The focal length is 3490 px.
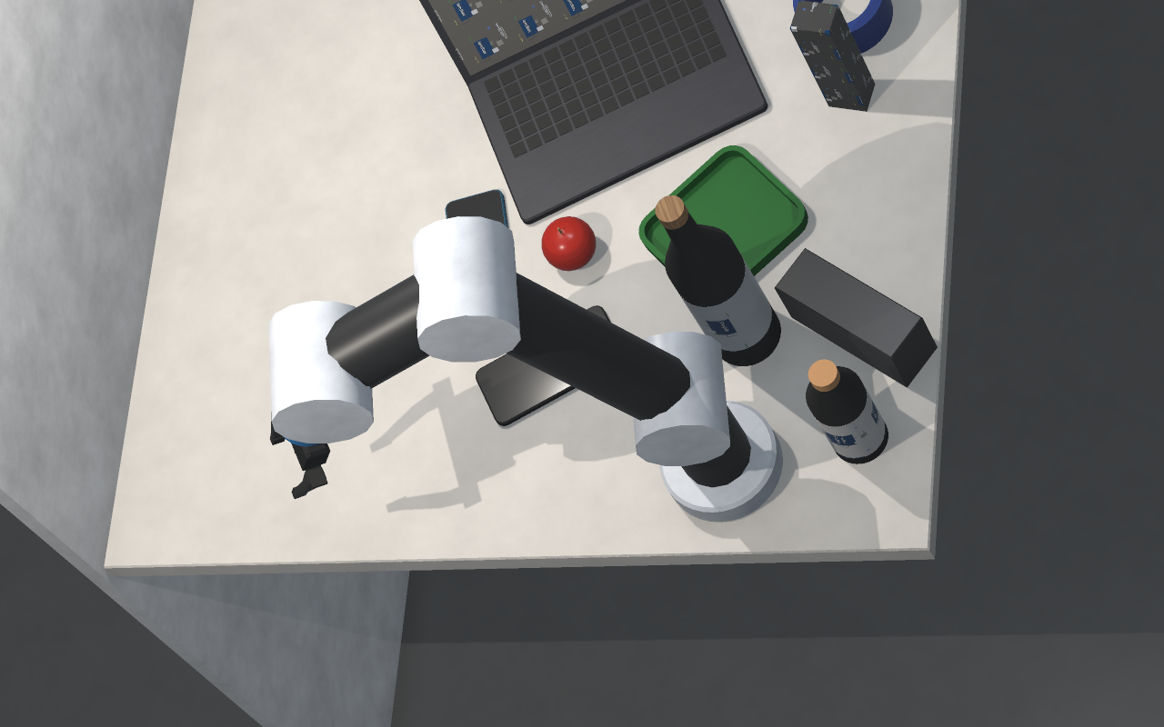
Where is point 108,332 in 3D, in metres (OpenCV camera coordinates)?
(-0.529, -0.035, 3.899)

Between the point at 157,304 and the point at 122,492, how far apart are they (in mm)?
232

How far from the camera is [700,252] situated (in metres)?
3.536

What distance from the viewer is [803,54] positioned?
3728mm

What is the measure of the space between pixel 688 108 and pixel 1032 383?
92.4 centimetres

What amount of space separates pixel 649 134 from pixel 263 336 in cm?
49.1

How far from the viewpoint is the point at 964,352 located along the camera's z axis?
464.7 cm

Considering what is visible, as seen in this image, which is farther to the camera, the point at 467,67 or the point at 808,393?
the point at 467,67

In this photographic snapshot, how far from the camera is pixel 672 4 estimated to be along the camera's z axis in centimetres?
393.2

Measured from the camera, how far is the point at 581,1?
3934mm

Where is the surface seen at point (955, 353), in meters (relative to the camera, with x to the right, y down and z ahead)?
(0.498, -0.014, 4.651)

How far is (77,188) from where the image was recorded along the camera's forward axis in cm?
383.9

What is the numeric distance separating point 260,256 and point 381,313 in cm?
72.0

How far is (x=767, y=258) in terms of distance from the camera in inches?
148.12

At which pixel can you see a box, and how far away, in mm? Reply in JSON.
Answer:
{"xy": [832, 55], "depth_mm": 3709}

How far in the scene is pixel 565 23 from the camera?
3946 millimetres

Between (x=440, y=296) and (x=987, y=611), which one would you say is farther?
(x=987, y=611)
